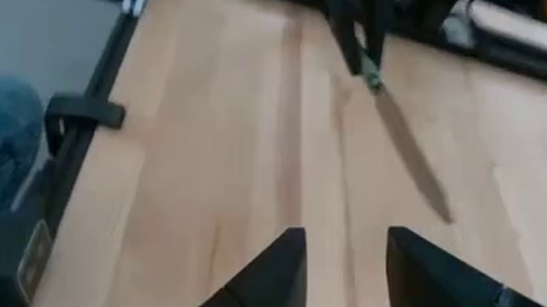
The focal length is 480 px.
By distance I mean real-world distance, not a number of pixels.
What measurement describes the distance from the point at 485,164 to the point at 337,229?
0.23 m

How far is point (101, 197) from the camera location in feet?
1.24

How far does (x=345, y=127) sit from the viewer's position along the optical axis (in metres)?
0.51

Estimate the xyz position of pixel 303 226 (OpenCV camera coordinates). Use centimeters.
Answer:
(2.7, 6.3, 41.4)

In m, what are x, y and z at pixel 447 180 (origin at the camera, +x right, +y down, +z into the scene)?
(0.187, 0.029, 0.503)

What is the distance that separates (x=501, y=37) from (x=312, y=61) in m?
0.34

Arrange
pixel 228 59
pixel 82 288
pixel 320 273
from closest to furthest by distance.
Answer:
pixel 82 288 < pixel 320 273 < pixel 228 59

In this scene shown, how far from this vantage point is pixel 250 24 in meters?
0.58

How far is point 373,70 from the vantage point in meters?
0.30

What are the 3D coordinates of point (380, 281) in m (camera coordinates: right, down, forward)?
(0.091, 0.108, 0.400)

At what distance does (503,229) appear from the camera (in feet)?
1.58

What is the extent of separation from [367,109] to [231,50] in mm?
166

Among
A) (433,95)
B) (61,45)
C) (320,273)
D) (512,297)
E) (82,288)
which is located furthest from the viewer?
(61,45)

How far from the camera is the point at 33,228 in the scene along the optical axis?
294 millimetres

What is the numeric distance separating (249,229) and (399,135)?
0.734 feet

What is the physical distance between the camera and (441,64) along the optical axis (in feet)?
2.12

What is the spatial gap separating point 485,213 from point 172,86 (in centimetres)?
34.6

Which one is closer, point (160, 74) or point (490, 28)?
point (160, 74)

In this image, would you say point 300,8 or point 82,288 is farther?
point 300,8

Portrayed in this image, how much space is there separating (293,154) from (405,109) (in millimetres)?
175

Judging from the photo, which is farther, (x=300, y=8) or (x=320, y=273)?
(x=300, y=8)

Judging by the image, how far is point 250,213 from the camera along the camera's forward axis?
1.334 ft

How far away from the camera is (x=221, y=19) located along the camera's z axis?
566mm
